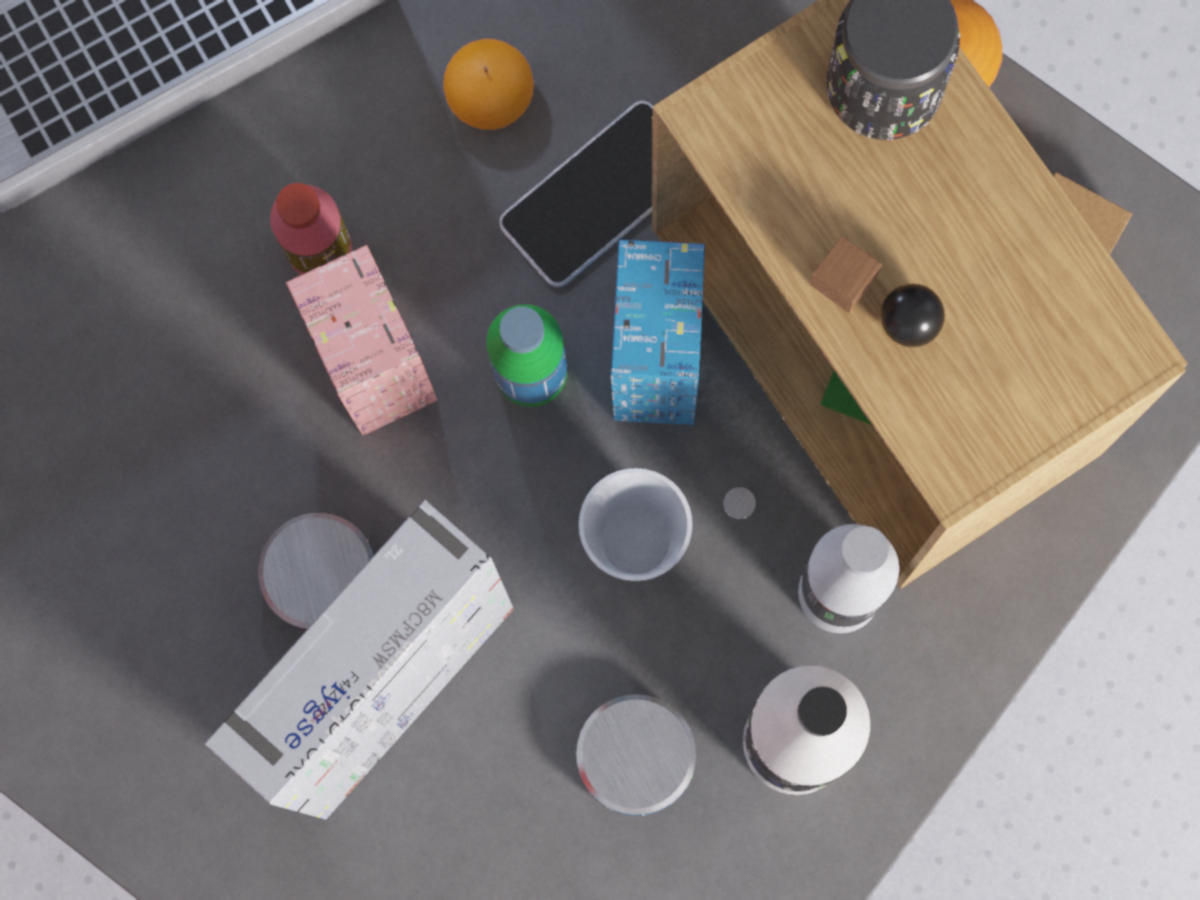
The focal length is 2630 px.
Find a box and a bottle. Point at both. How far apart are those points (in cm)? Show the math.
Box: pixel (362, 340), depth ≈ 179.9 cm
Bottle: pixel (527, 355), depth ≈ 182.6 cm
Offset across the image ≈ 11.3 cm
Depth offset = 182.6 - 179.9 = 2.7 cm
Straight-line distance = √(offset across the image² + depth offset²) = √(11.3² + 2.7²) = 11.6 cm
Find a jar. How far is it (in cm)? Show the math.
Pixel: (892, 64)
Opposite edges: (828, 70), (952, 70)
Size in the image = 952 - 828 = 124 px
Physical size ≈ 7.9 cm
Distance from the camera = focal length × physical size / size in the image = 2630 × 7.9 / 124 = 167.6 cm
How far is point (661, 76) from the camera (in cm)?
199.1
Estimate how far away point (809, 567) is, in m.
1.794
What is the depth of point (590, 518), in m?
1.871
